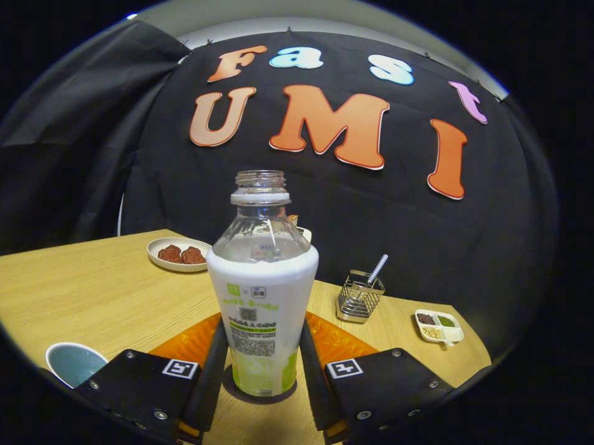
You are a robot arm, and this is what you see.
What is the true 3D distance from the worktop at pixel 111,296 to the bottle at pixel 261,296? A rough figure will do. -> 32 cm
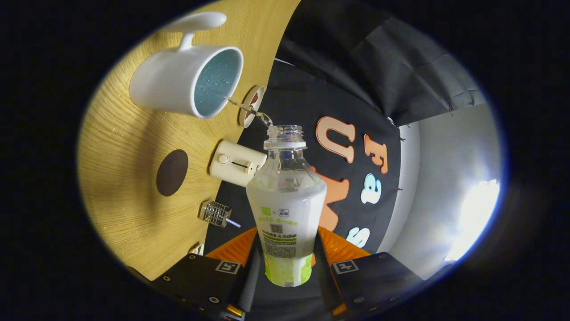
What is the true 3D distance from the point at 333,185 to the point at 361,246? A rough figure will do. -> 58 cm
